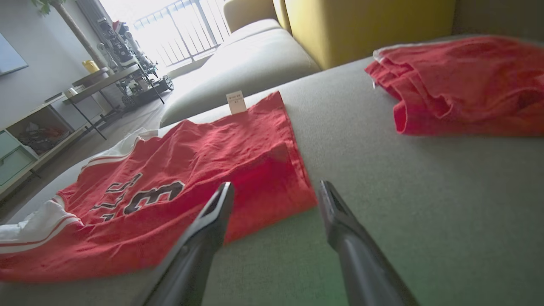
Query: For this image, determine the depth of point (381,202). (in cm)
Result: About 16.3 cm.
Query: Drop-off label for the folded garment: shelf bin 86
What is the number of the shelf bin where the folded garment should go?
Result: The folded garment should go in shelf bin 86.
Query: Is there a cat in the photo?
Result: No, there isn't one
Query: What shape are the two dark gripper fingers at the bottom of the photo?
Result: They are long and narrow, tapering toward their tips.
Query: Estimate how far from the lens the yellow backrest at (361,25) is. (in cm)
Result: About 49.0 cm.
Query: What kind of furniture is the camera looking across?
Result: A sofa
